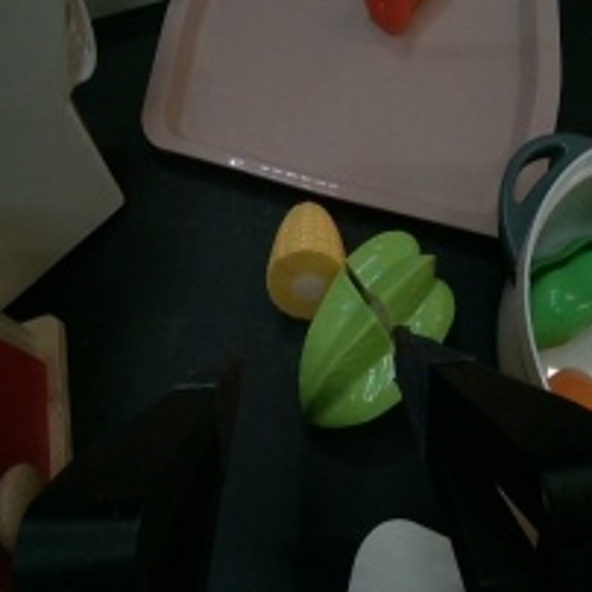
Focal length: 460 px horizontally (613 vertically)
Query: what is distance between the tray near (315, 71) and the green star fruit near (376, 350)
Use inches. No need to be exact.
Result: 5in
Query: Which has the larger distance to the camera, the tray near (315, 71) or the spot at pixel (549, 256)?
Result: The tray near (315, 71)
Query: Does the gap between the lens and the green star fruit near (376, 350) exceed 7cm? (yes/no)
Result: Yes
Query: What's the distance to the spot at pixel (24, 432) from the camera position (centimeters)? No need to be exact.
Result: 19cm
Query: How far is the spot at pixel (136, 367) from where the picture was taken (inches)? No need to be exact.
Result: 9in
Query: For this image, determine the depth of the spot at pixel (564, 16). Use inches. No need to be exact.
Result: 10in
